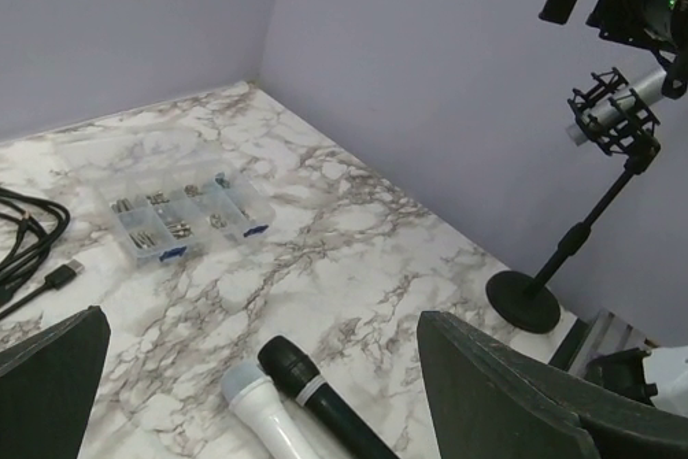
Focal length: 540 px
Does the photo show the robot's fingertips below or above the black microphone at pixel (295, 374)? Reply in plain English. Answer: The robot's fingertips appear above the black microphone at pixel (295, 374) in the photo.
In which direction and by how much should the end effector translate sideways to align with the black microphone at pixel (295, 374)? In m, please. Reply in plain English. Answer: 0.013m to the right or so.
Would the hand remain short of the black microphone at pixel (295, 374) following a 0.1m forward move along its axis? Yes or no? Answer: Yes.
